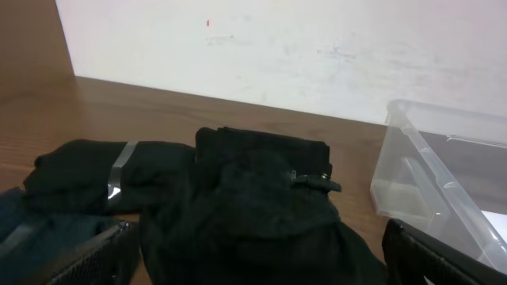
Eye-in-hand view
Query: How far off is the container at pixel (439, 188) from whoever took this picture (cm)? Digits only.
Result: 20.9
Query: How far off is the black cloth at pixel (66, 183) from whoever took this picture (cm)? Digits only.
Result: 26.6
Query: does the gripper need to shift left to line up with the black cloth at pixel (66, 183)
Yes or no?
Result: Yes.
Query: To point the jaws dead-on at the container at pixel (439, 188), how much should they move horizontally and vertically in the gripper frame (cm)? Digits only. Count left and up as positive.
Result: [-15.1, -5.3]
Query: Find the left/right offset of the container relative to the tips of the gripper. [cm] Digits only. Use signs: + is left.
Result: -15.1
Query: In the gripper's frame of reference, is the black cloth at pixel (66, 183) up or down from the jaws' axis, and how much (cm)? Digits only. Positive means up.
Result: -8.2
